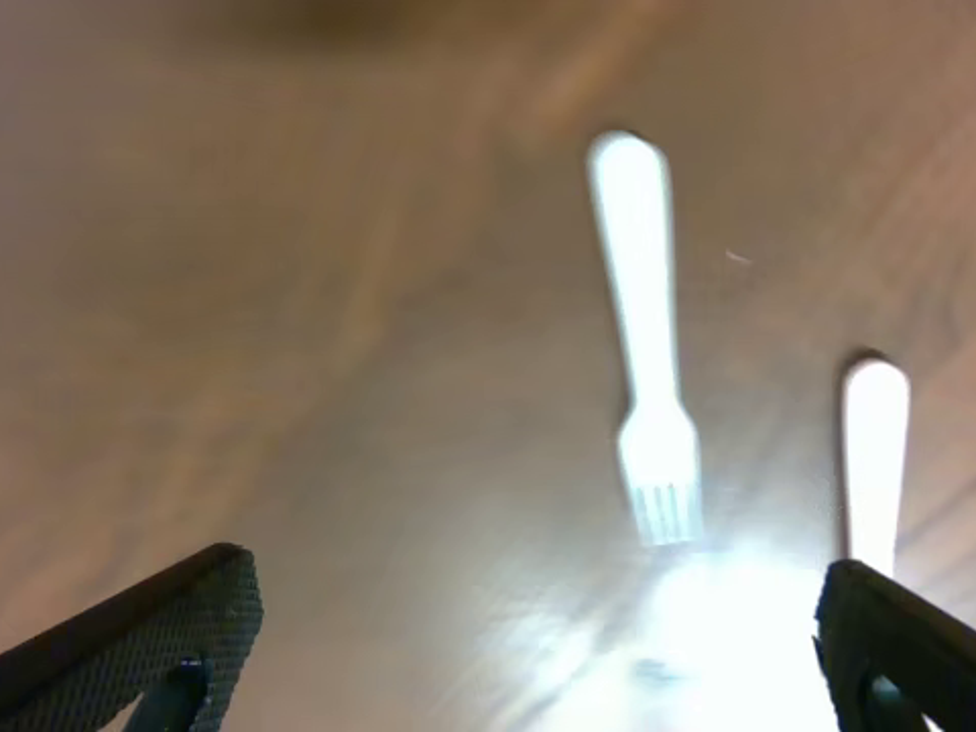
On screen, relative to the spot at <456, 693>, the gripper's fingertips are higher.
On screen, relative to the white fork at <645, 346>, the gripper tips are lower.
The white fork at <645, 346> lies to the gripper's right.
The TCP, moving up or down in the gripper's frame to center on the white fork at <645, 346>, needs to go 0.034 metres down.
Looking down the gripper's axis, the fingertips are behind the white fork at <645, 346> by 0.175 metres.
